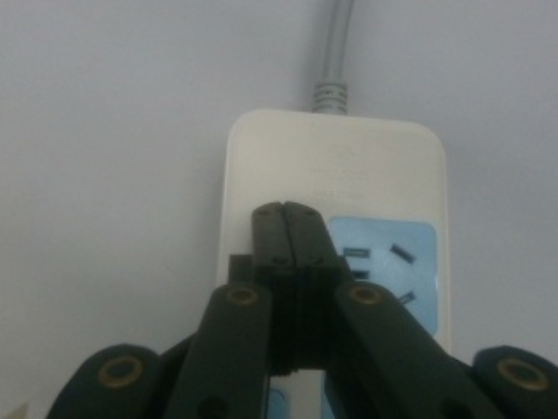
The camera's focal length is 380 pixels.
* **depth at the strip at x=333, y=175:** 4.7 in
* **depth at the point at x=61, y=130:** 5.4 in
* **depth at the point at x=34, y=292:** 5.0 in
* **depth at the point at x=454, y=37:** 6.7 in
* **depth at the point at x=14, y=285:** 4.9 in
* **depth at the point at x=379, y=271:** 4.6 in
